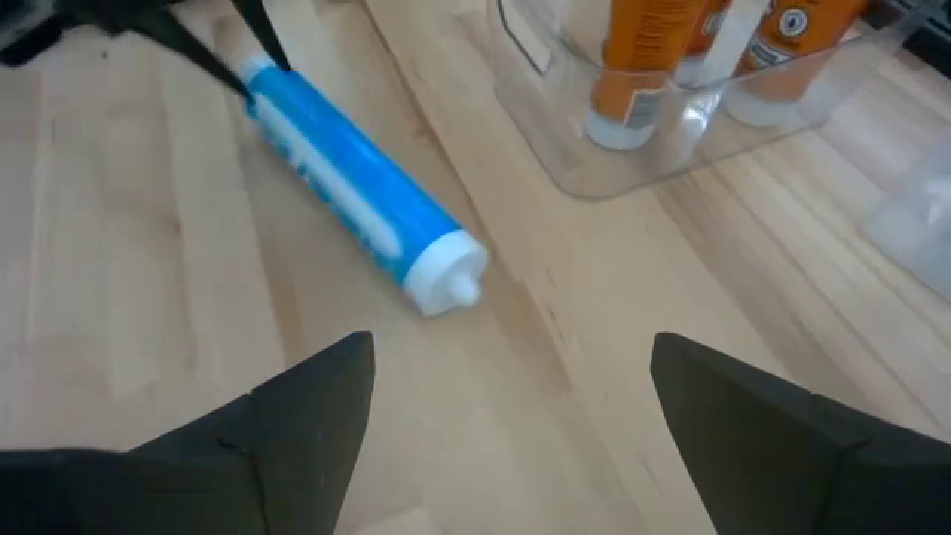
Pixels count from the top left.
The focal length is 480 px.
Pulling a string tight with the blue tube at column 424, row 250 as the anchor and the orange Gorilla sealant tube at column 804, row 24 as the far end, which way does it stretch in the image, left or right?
right

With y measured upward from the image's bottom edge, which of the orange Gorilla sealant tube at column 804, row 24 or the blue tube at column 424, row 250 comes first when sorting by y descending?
the orange Gorilla sealant tube

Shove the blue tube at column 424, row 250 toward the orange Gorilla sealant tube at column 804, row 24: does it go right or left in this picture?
right

